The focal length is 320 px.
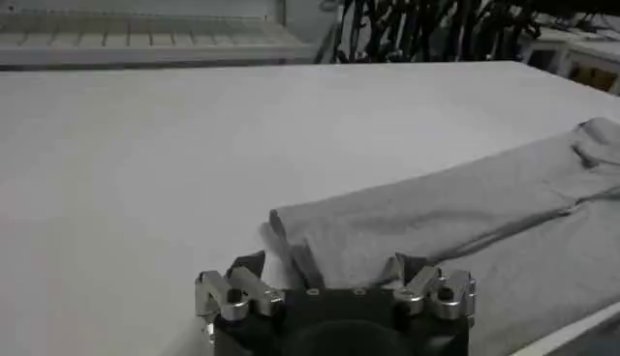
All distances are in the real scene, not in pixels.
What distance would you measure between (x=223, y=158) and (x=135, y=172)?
91 millimetres

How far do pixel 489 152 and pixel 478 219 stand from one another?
0.161 meters

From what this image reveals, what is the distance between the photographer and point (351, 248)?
10.29 inches

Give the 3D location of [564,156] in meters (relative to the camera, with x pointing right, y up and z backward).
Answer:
(0.358, 0.037, -0.449)

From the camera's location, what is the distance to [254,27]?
3.796ft

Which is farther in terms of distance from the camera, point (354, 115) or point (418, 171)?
point (354, 115)

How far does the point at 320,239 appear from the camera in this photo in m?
0.263

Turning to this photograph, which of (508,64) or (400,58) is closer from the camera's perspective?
(508,64)

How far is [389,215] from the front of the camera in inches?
12.18

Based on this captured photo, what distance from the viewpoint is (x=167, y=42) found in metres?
0.920

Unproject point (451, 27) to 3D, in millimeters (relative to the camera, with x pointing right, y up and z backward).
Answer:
(633, 695, -1426)

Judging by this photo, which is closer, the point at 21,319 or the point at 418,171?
the point at 21,319

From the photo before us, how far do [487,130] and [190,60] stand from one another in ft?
2.674

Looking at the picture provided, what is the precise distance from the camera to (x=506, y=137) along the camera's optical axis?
48.2 centimetres

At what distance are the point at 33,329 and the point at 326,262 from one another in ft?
0.628

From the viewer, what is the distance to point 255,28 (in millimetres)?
1147

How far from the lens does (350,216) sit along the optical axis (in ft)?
0.984

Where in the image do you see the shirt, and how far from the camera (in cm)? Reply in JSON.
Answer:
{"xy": [455, 213], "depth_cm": 32.1}
